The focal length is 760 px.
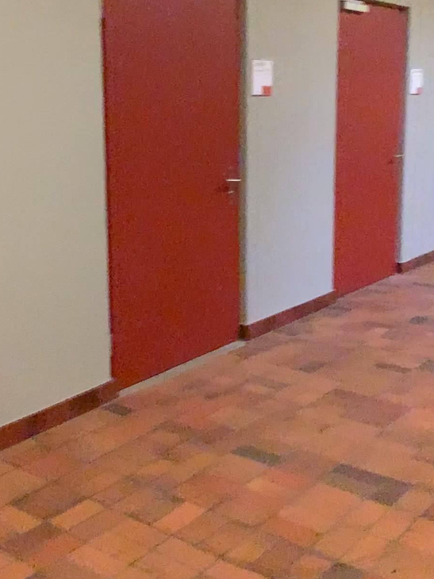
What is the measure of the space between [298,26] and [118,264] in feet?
6.92

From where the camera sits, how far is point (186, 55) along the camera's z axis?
406cm

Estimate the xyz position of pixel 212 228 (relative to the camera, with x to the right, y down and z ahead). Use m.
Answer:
(-0.03, -0.36, 4.50)

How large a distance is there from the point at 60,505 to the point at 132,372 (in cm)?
126

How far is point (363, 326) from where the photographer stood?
5.04 metres

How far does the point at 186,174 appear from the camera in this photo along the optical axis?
423 centimetres

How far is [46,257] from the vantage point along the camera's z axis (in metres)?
3.43

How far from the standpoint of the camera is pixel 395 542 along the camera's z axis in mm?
2630

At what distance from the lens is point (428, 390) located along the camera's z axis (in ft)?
12.9

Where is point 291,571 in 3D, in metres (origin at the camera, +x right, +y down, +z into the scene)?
(0.23, 0.86, 2.48)

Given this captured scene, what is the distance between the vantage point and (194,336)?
4475mm

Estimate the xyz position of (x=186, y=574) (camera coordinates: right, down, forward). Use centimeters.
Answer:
(-9, 87, 246)

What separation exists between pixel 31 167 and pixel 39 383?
979 mm

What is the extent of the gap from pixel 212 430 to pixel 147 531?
0.86 meters

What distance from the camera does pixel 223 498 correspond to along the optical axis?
2.91 metres

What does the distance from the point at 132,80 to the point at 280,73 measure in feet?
4.41

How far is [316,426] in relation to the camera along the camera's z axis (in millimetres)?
3523
